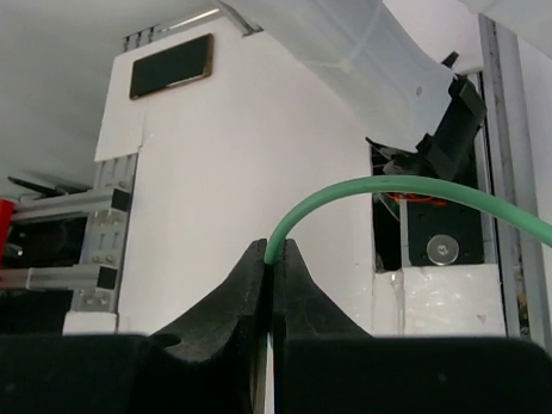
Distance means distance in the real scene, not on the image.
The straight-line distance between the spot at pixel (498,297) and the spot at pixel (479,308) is 1.9 cm.
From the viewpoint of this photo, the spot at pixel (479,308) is 41.9 cm away.
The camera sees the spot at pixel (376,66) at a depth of 27.8 cm.
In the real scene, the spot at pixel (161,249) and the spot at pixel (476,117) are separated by 45.1 cm, point to point.
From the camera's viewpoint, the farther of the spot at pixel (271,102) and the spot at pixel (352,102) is the spot at pixel (271,102).
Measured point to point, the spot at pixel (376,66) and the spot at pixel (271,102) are 35.0 cm apart.
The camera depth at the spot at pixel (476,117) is 35.6 cm.
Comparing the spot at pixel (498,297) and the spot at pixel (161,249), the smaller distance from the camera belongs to the spot at pixel (498,297).
